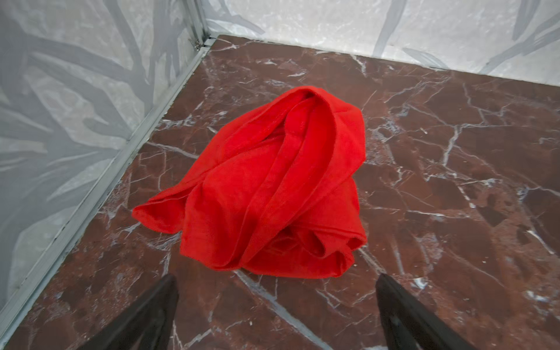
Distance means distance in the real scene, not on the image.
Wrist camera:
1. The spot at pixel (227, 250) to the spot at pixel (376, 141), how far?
~24 cm
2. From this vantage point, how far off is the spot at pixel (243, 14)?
~41 cm
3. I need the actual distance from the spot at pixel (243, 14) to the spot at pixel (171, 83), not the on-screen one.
~20 cm
